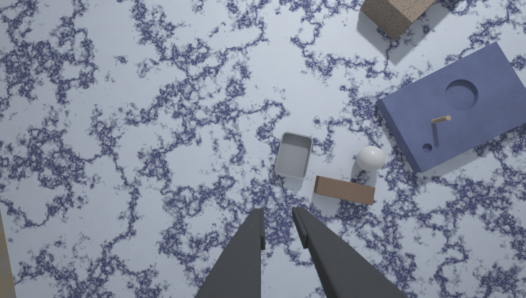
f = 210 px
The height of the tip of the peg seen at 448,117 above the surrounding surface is 3 centimeters.
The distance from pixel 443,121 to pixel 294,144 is 22 centimeters.
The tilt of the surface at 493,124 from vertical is 90°.
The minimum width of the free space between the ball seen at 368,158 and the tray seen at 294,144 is 7 centimeters.
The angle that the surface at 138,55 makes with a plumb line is 90°.
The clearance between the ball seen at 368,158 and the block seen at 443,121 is 4 centimeters.
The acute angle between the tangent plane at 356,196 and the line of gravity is 90°.
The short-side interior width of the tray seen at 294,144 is 5 centimeters.
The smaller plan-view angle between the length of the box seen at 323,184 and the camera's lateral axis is 11°.
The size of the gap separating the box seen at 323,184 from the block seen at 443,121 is 7 centimeters.
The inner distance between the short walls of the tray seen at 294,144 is 7 centimeters.
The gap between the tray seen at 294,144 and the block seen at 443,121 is 12 centimeters.
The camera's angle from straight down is 5°.
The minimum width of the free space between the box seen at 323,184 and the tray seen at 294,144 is 2 centimeters.
